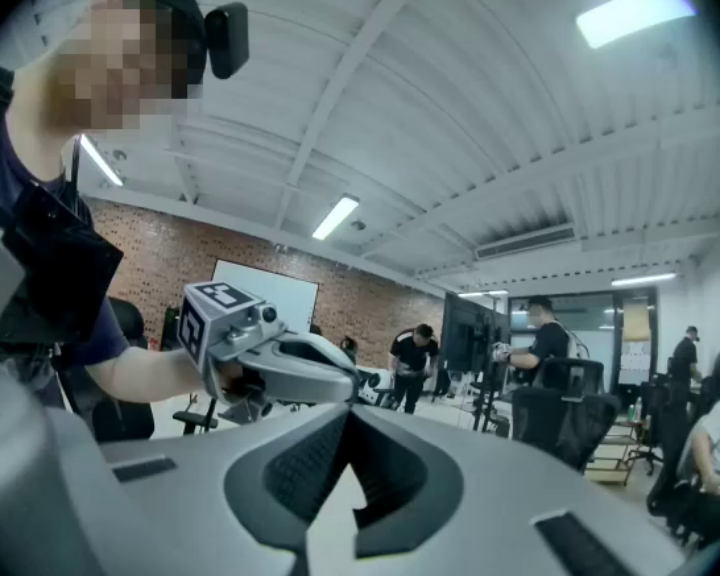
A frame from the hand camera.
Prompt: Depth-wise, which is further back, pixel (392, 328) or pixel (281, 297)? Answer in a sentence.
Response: Pixel (392, 328) is more distant.

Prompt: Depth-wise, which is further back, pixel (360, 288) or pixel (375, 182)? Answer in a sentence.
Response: Pixel (360, 288) is more distant.

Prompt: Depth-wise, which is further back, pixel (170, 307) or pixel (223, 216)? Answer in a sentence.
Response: Pixel (223, 216) is more distant.

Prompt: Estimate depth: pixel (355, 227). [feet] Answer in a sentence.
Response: Pixel (355, 227) sits about 8.4 feet away.

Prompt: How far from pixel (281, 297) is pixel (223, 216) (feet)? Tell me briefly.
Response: Approximately 6.9 feet.

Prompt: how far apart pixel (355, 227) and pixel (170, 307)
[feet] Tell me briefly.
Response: 10.1 feet or so.

